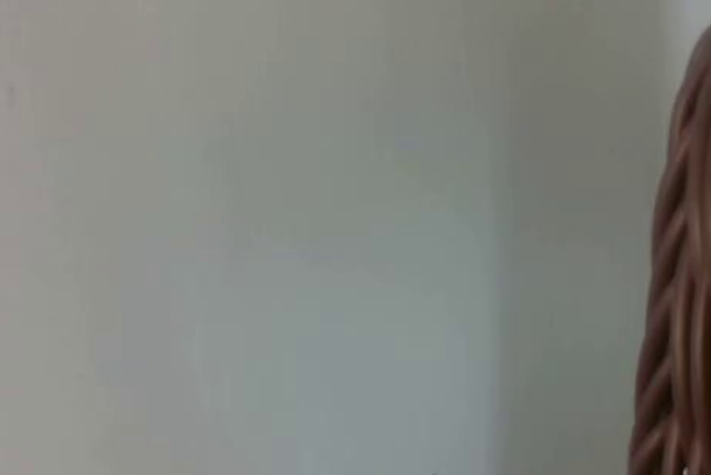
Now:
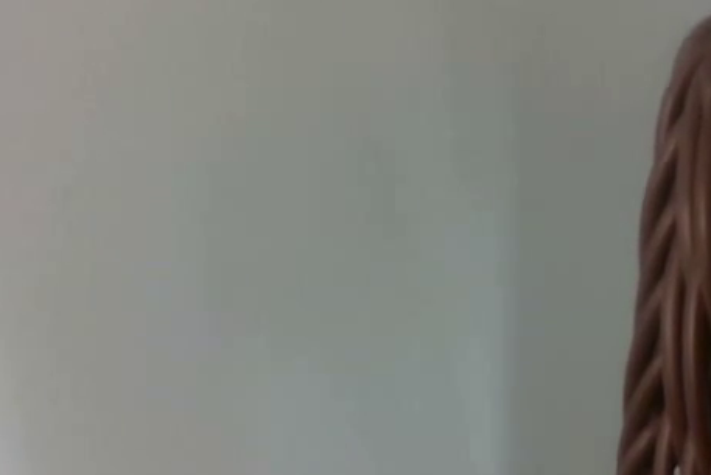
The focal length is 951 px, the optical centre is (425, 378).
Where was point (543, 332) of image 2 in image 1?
[492, 230]
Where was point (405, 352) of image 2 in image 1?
[355, 250]
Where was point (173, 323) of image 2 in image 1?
[125, 221]
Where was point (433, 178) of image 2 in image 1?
[375, 77]
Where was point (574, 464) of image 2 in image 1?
[527, 360]
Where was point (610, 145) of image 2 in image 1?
[552, 45]
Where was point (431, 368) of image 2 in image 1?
[382, 266]
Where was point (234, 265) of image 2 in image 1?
[181, 164]
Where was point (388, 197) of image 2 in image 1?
[331, 96]
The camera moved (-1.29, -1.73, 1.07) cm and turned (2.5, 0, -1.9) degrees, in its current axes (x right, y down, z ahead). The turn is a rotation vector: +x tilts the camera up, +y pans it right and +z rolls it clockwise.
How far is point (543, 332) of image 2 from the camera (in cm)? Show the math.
Same point in image 1: (492, 230)
Lens distortion: small
With the camera's turn undone = (492, 230) rotated by (-2.5, 0, 1.9) degrees = (496, 275)
Shift in y = 275 - 332 = -57 px
Pixels from centre = 275 - 378 = -103 px
Depth = (focal length · move down - pixels from centre · move ahead) / shift = (951 · (-1.73) - (-103) · 1.07) / (-57) = (-1645.23 - (-110.21)) / (-57) = -1535.02 / (-57) = 26.9 cm
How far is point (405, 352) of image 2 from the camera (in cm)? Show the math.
Same point in image 1: (355, 250)
Lens distortion: small
With the camera's turn undone = (355, 250) rotated by (-2.5, 0, 1.9) degrees = (359, 290)
Shift in y = 290 - 352 = -62 px
Pixels from centre = 290 - 378 = -88 px
Depth = (focal length · move down - pixels from centre · move ahead) / shift = (951 · (-1.73) - (-88) · 1.07) / (-62) = (-1645.23 - (-94.16)) / (-62) = -1551.07 / (-62) = 25.0 cm
